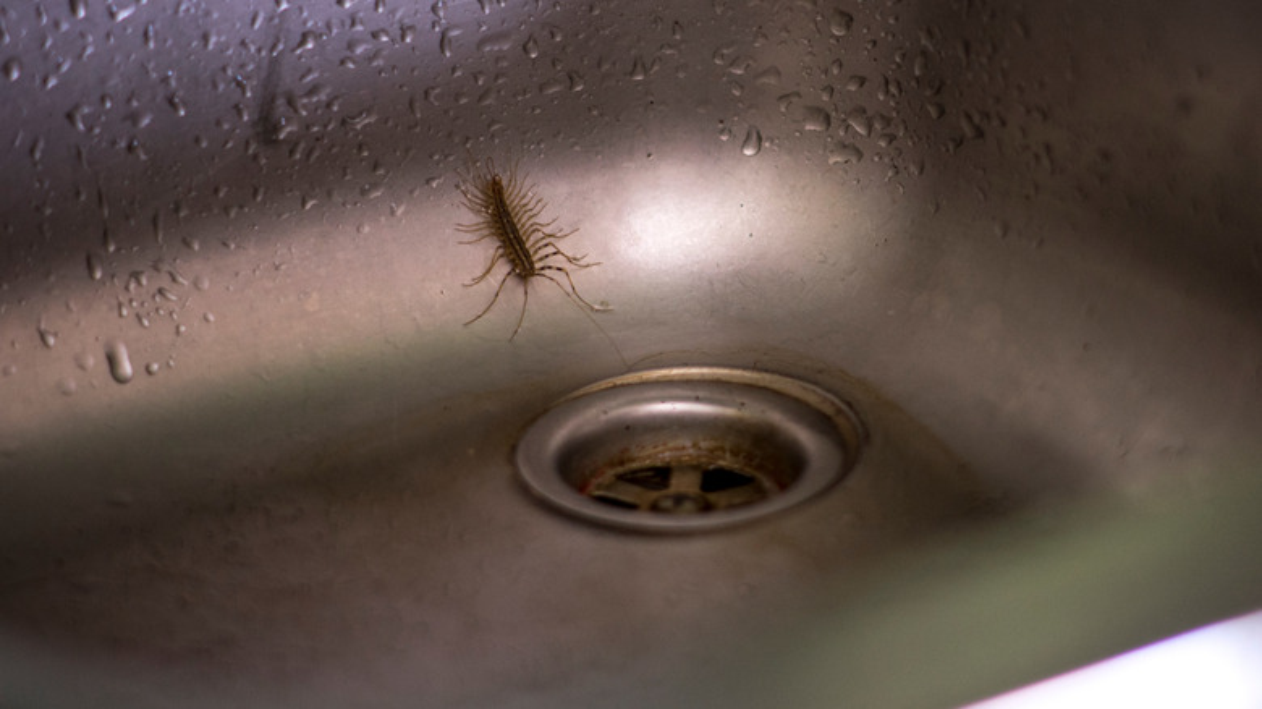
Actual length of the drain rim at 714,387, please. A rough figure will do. around 0.07 m
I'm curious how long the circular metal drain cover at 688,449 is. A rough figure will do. It's about 0.07 m long.
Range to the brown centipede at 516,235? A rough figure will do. Close to 0.38 m.
